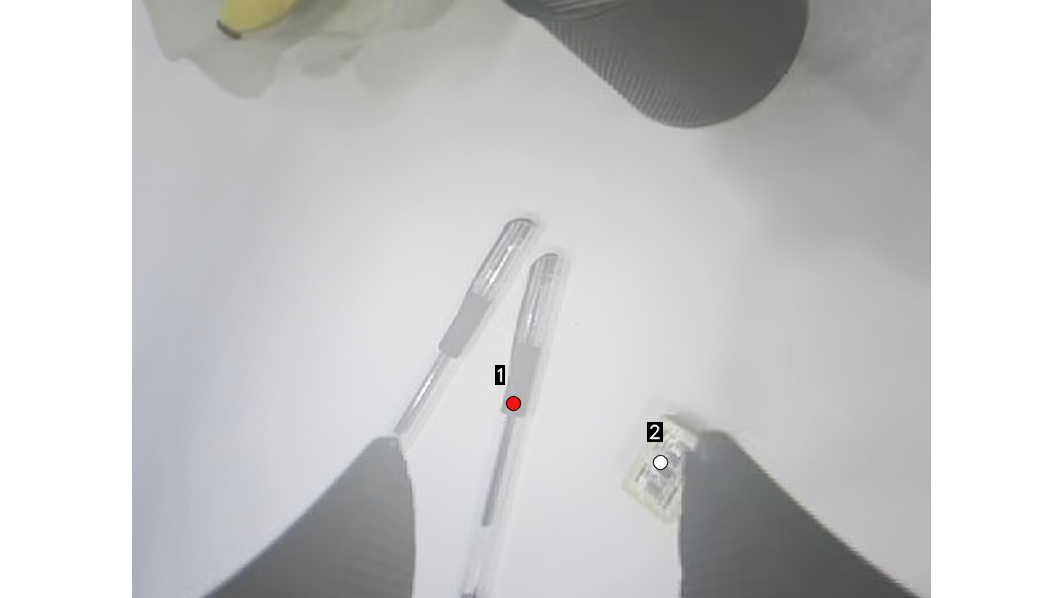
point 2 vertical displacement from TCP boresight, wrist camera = 4.4 in down
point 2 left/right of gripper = right
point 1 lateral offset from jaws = 0.3 in to the left
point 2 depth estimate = 12.0 in
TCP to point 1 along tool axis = 7.5 in
